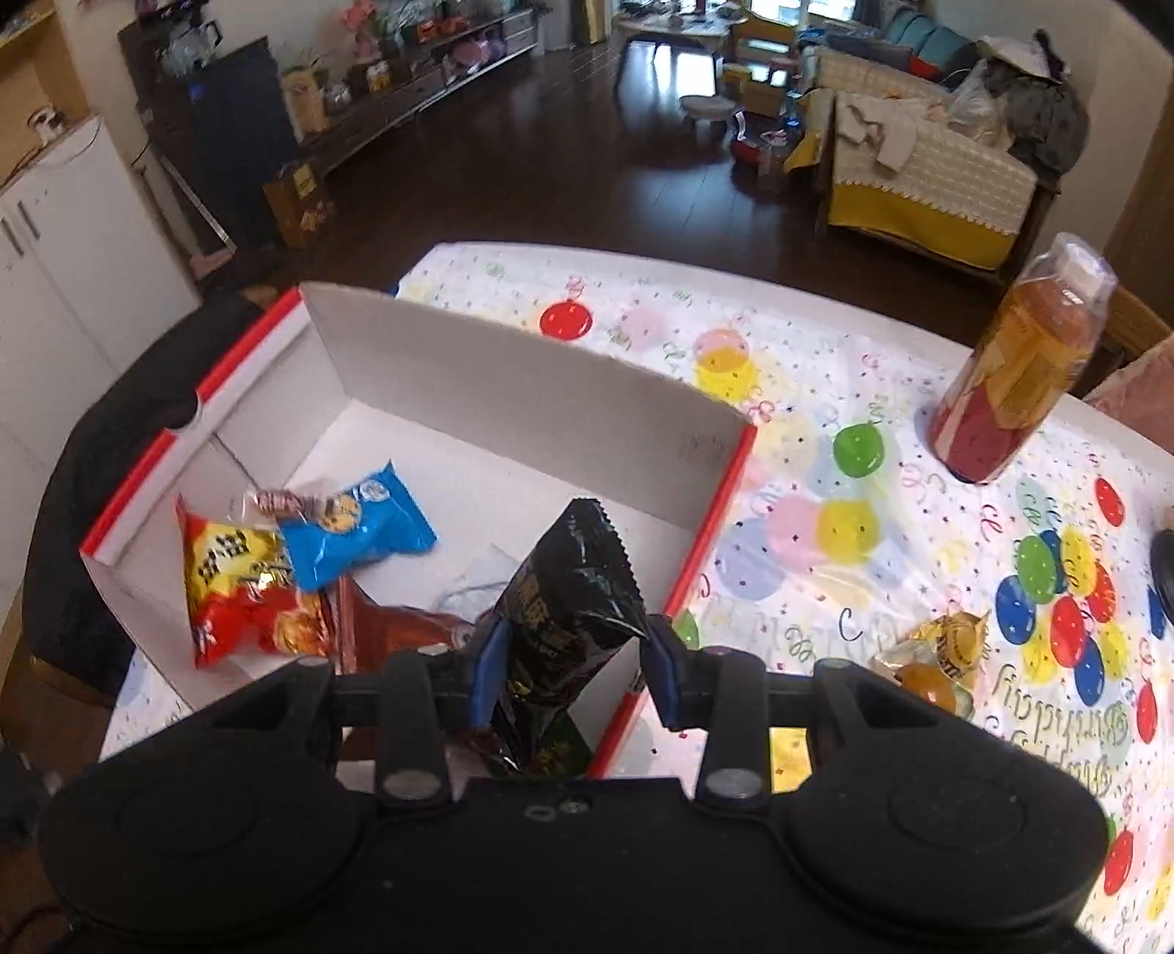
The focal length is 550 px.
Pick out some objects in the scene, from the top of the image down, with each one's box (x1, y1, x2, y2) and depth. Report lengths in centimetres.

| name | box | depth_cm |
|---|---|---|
| sofa | [784, 47, 1055, 281] | 122.6 |
| round stool | [679, 95, 743, 131] | 208.4 |
| cardboard box | [263, 163, 335, 249] | 171.2 |
| cardboard box | [82, 284, 754, 773] | 32.5 |
| blue snack packet | [279, 463, 437, 591] | 28.9 |
| red yellow snack packet | [176, 498, 332, 667] | 23.5 |

